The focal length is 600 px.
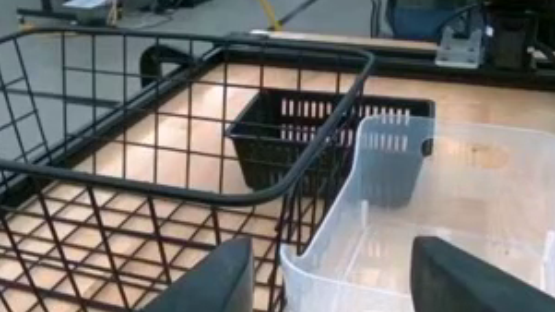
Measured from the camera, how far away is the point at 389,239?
411mm

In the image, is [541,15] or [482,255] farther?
[541,15]

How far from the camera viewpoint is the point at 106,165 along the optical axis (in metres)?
0.526

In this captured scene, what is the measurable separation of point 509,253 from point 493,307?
0.347m

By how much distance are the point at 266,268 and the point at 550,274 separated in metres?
0.176

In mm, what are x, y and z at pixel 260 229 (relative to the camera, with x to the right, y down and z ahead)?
(-12, 52, 427)

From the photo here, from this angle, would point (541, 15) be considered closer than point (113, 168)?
No

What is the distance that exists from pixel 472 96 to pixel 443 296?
0.619 meters

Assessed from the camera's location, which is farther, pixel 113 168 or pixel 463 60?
pixel 463 60

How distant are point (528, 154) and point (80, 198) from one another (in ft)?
1.092

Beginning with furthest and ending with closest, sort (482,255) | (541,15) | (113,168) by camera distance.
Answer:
(541,15) → (113,168) → (482,255)

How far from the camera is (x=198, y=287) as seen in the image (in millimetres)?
82

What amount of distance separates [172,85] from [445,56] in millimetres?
339

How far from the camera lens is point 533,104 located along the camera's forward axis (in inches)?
25.48

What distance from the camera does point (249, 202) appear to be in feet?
0.735

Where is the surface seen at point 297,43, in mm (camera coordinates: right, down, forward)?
(26, -143, 761)

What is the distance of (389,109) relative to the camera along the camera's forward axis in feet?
1.694

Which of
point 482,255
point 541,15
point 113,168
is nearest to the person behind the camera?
point 482,255

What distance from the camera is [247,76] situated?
745mm

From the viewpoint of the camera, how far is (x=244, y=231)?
429 mm

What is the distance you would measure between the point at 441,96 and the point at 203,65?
0.293 meters

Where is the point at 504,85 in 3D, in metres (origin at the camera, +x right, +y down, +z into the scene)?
(0.267, -0.083, 0.700)

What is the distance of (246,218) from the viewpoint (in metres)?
0.437
